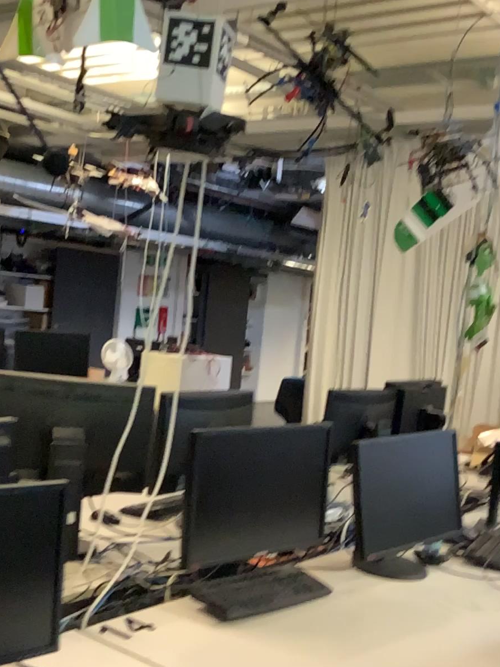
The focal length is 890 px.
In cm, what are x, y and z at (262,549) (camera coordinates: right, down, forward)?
(4, 61, 252)

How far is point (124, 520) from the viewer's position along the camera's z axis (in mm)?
2953

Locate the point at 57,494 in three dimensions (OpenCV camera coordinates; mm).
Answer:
(-422, 353, 1947)

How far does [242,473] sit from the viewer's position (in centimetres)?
240

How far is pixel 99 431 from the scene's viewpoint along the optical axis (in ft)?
9.10

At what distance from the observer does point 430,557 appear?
3.02 meters

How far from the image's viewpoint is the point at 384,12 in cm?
451

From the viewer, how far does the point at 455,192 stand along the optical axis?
4.13m

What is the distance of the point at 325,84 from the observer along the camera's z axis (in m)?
2.39

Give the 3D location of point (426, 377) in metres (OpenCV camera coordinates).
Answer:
(0.87, 0.22, 4.44)

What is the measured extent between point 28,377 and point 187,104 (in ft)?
4.33

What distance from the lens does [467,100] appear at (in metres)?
3.17

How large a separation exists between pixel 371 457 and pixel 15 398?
1118 millimetres

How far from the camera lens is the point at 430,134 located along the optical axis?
3.01 metres
